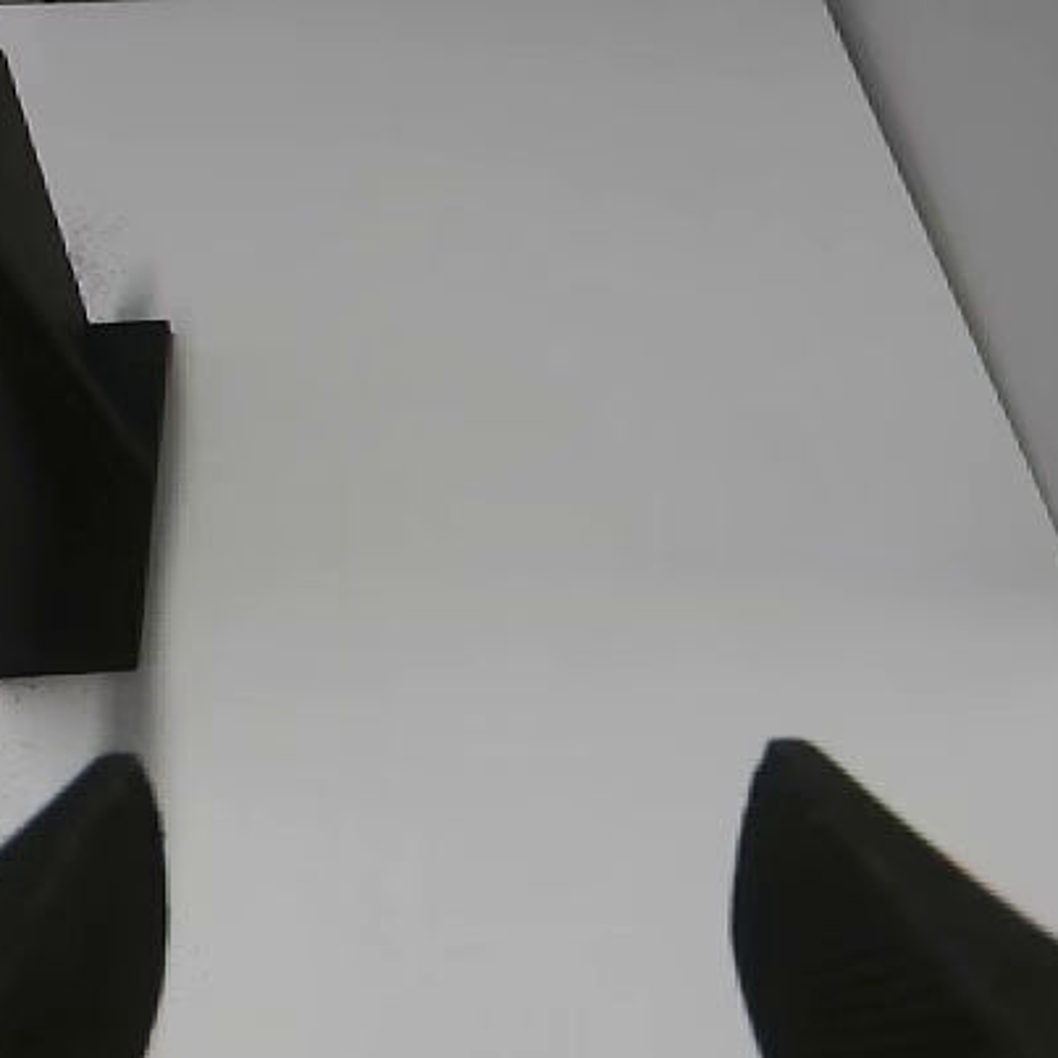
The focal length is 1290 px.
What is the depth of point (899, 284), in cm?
51.8
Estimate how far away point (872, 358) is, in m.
0.494
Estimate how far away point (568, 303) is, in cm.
51.2
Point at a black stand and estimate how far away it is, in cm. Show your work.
Pixel: (11, 460)
Edge pixels: (15, 674), (22, 113)
Size in the image = √((22 - 15)² + (674 - 113)²) = 561 px
Physical size ≈ 18.2 cm
Distance from the camera = focal length × physical size / size in the image = 1290 × 18.2 / 561 = 41.9 cm
